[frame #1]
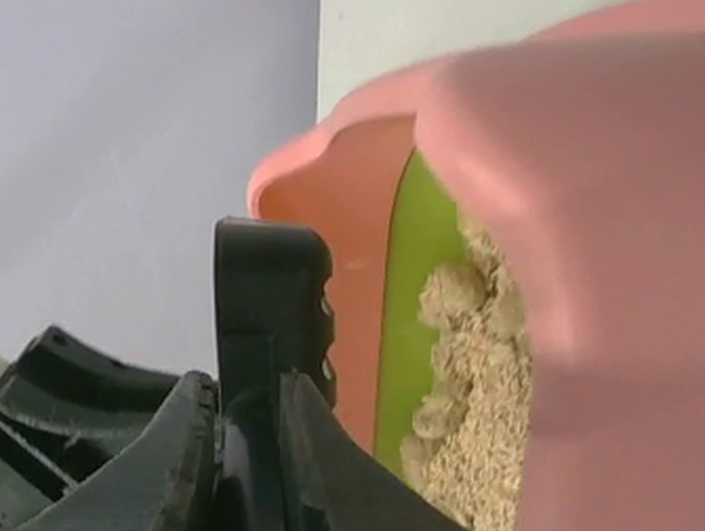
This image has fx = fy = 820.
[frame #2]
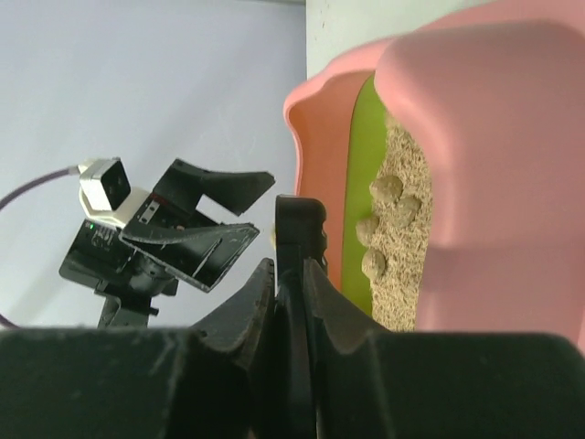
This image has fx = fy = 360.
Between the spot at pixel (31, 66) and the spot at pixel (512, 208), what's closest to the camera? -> the spot at pixel (512, 208)
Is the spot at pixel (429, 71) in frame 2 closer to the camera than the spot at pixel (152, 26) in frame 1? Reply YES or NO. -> YES
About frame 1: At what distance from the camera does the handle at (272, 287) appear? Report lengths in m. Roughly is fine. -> 0.18 metres
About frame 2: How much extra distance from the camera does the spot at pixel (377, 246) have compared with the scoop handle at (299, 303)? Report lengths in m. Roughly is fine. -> 0.26 metres
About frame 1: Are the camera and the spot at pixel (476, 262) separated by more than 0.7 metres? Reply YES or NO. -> NO
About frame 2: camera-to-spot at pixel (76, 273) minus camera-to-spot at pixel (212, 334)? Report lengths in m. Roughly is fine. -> 0.32 metres
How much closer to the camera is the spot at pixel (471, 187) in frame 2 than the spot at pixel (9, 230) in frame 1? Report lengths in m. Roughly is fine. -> 0.66 metres
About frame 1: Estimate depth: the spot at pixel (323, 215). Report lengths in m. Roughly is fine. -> 0.34 metres
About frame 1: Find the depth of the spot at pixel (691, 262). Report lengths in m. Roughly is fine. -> 0.17 metres
